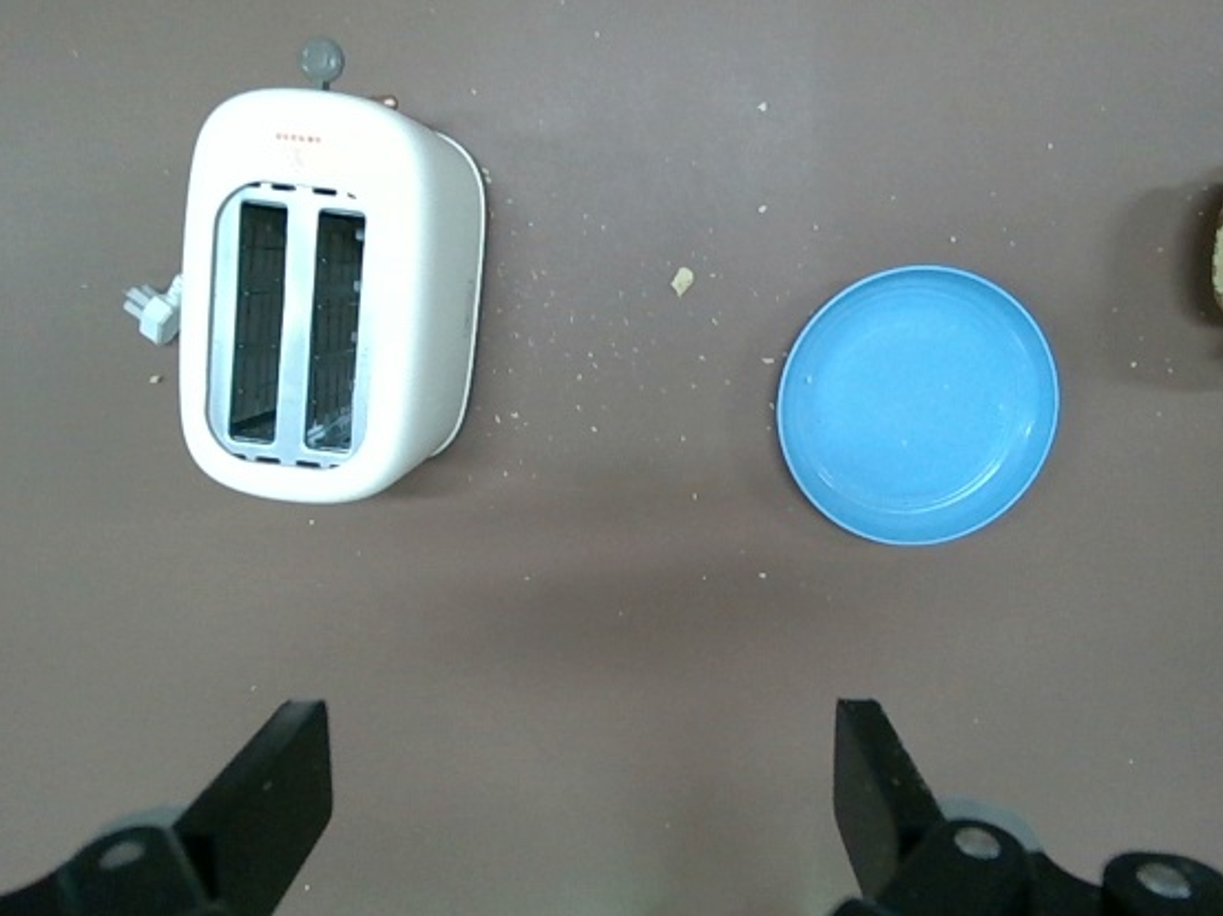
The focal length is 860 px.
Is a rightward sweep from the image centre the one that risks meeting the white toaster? no
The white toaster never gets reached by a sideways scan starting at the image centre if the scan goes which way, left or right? right
